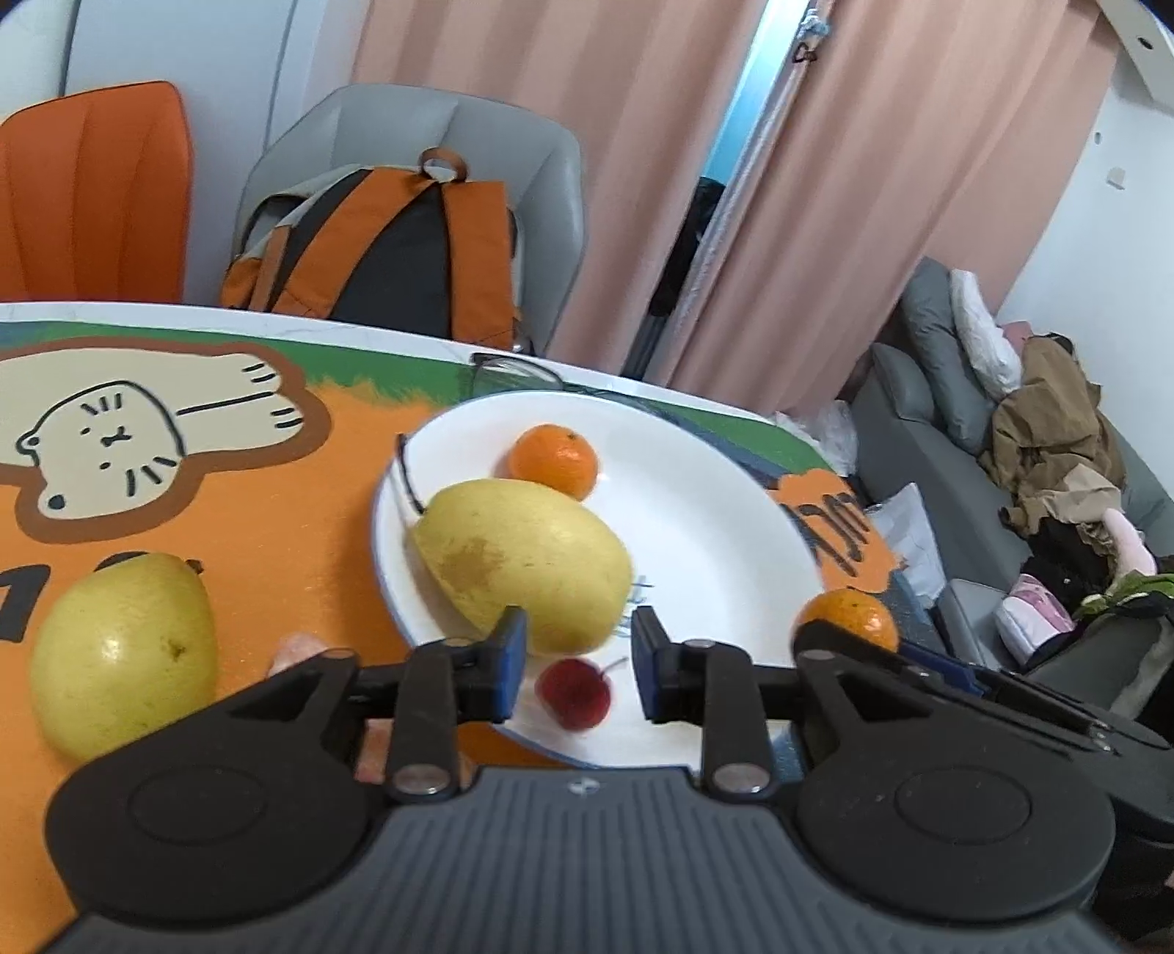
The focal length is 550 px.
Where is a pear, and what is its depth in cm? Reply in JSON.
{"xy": [499, 544], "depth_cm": 17.5}
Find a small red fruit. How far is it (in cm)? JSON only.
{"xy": [572, 690], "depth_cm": 17.4}
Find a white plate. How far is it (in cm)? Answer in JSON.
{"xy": [723, 564], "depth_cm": 27.6}
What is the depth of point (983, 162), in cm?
127.3
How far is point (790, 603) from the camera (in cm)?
24.4
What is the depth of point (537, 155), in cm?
60.6
